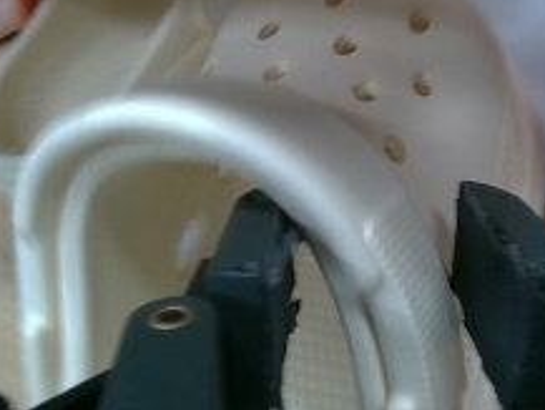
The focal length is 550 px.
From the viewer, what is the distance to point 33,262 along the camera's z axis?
12.8 centimetres

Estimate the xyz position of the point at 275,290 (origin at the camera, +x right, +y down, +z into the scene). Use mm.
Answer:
(1, 11, 74)

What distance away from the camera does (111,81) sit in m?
0.241

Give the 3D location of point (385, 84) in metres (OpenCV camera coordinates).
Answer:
(0.032, -0.034, 0.150)

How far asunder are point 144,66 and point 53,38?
6.4 centimetres

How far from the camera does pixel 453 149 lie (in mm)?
130

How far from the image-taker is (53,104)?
23.3 centimetres

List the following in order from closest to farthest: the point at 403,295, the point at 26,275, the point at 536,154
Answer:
the point at 403,295, the point at 26,275, the point at 536,154

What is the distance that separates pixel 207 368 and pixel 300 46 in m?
0.127

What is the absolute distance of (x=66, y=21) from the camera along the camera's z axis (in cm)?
23.7

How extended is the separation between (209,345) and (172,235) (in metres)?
0.101

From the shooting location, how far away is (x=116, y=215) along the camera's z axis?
0.434ft

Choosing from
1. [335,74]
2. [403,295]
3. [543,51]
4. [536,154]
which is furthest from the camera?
[543,51]

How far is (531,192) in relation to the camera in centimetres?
17.0

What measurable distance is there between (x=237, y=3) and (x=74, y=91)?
0.277ft

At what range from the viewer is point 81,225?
0.122 meters

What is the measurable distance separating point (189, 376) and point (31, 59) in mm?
205

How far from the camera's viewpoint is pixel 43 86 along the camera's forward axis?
231mm

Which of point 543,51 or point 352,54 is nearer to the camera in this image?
point 352,54

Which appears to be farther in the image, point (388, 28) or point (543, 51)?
point (543, 51)

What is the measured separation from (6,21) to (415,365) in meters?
0.351

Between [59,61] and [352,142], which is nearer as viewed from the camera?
[352,142]

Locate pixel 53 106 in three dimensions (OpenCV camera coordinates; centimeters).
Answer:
(-8.8, -4.0, 23.3)
